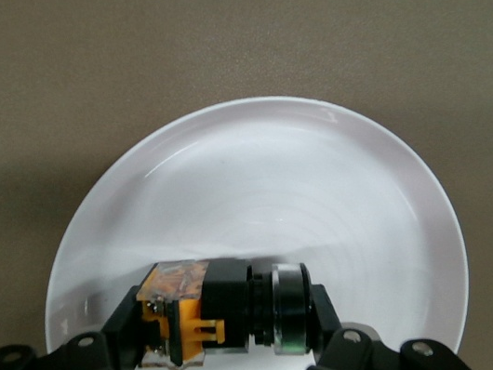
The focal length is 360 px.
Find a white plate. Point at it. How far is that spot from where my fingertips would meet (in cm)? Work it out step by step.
Where the fingertips would meet: at (227, 298), depth: about 16.4 cm
White plate: at (281, 179), depth: about 16.4 cm
Ahead = object depth - fingertip depth = 16.4 - 16.4 = 0.0 cm
Right of the fingertips: about 2.5 cm
Down from the fingertips: about -5.4 cm
Distance = sqrt(ahead^2 + right^2 + down^2) = sqrt(0.0^2 + 2.5^2 + (-5.4)^2) = 6.0 cm
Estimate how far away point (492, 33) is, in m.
0.18
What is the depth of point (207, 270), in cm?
14.7
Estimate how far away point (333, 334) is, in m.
0.12
